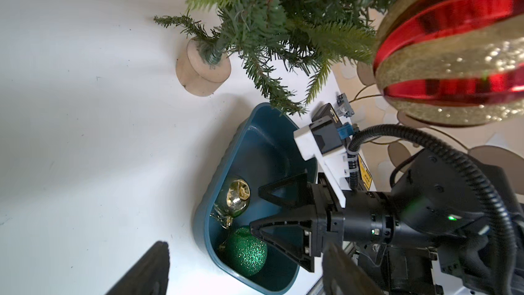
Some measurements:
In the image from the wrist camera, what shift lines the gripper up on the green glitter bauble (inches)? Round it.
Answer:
To point right at the green glitter bauble, I need to shift 0 in left and 6 in down.
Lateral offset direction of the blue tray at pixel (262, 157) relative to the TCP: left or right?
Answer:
To center on the blue tray, the arm must translate right.
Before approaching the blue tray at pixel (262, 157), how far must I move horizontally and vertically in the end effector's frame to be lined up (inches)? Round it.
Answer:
Aligning the claw with the blue tray at pixel (262, 157) in the gripper frame takes 1 in right and 5 in down.
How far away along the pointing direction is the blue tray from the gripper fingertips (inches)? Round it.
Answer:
Measured along the approach axis, the fingertips are short of the blue tray by 11 in.
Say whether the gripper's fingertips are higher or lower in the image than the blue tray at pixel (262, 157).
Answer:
The gripper's fingertips are lower in the image.
